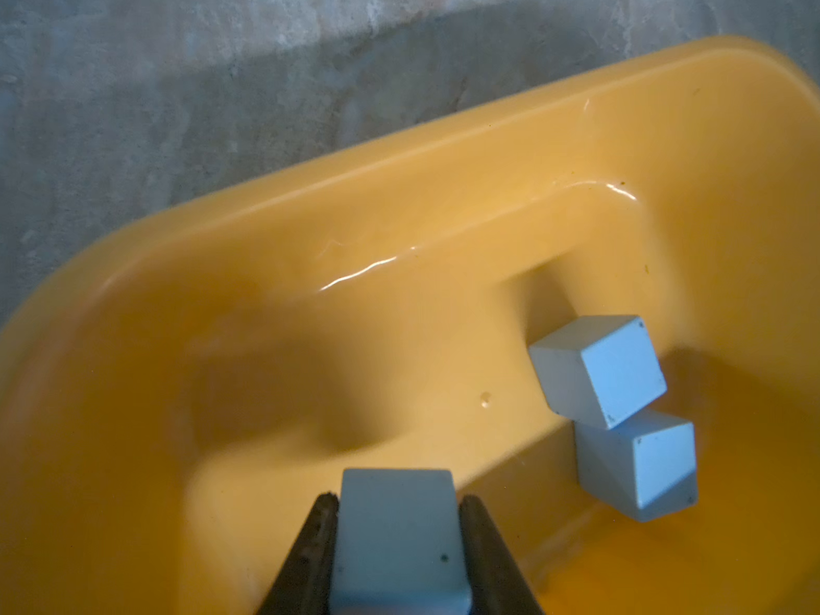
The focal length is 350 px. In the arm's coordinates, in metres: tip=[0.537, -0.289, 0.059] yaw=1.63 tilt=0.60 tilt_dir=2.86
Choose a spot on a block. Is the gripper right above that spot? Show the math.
Block: pixel (596, 365)
Spot straight below the gripper: (394, 506)
Error right in the picture ≈ 0.078 m
Error up in the picture ≈ 0.032 m
Picture right, in the arm's axes = (cos(yaw), sin(yaw)) = (cos(1.63), sin(1.63)) = (-0.059, 0.998)
Picture up, in the arm's axes = (-sin(yaw), cos(yaw)) = (-0.998, -0.059)
Move = error right · picture right + error up · picture up = 0.078 · (-0.059, 0.998) + 0.032 · (-0.998, -0.059) = (-0.037, 0.076) m
Goal = tip + move = (0.537, -0.289) + (-0.037, 0.076) = (0.500, -0.213) m
Length of the move = √((-0.037)² + 0.076²) = 0.085 m
Lined up (within 0.02 m)? 0.085 ≥ 0.02, so no
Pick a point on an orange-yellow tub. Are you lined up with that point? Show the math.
Orange-yellow tub: pixel (293, 331)
Spot straight below the gripper: (394, 506)
Error right in the picture ≈ -0.028 m
Error up in the picture ≈ 0.045 m
Picture right, in the arm's axes = (cos(yaw), sin(yaw)) = (cos(1.63), sin(1.63)) = (-0.059, 0.998)
Picture up, in the arm's axes = (-sin(yaw), cos(yaw)) = (-0.998, -0.059)
Move = error right · picture right + error up · picture up = -0.028 · (-0.059, 0.998) + 0.045 · (-0.998, -0.059) = (-0.043, -0.031) m
Goal = tip + move = (0.537, -0.289) + (-0.043, -0.031) = (0.494, -0.320) m
Length of the move = √((-0.043)² + (-0.031)²) = 0.053 m
Lined up (within 0.02 m)? 0.053 ≥ 0.02, so no
